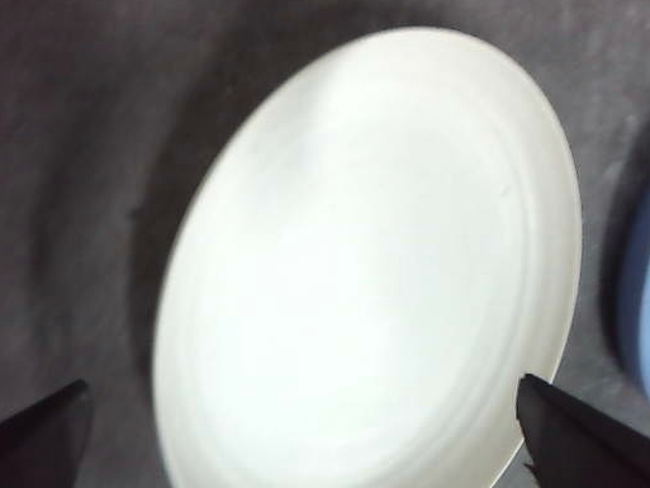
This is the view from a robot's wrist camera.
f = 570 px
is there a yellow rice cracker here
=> no
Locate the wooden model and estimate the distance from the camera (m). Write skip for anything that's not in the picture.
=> skip
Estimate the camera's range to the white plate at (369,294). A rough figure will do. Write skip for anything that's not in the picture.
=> 0.23 metres
